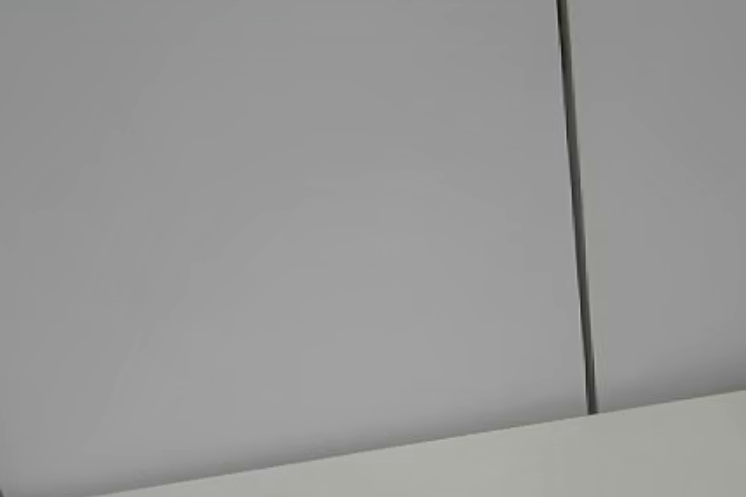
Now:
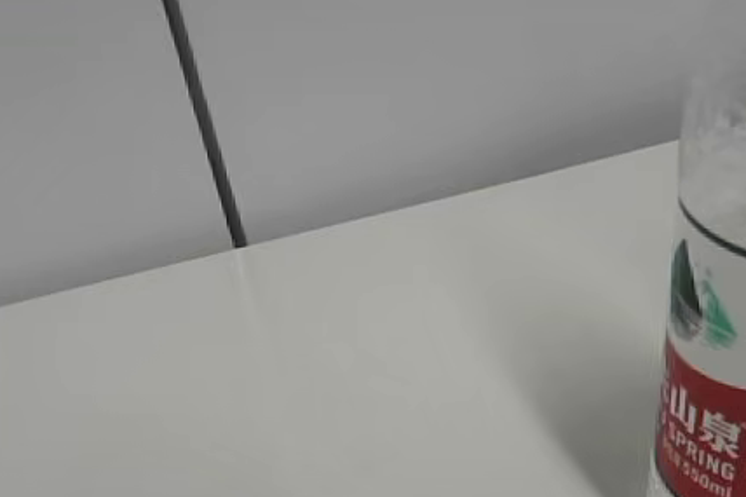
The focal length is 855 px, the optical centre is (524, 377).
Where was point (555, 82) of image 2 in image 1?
out of view
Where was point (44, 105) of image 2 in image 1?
[490, 311]
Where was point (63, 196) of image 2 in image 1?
[488, 368]
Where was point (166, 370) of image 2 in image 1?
out of view
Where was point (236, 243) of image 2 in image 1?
[589, 410]
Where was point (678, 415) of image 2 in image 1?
out of view
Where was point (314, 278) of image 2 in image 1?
[650, 443]
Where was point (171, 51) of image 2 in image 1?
[575, 279]
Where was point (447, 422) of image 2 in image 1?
out of view
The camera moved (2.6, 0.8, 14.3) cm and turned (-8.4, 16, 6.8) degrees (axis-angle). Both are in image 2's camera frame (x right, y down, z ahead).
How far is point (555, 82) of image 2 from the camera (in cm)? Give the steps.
Same point in image 1: out of view, so can't triangulate
Depth ≈ 48.7 cm
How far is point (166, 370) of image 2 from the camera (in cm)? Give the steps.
Same point in image 1: out of view, so can't triangulate
Depth ≈ 35.9 cm
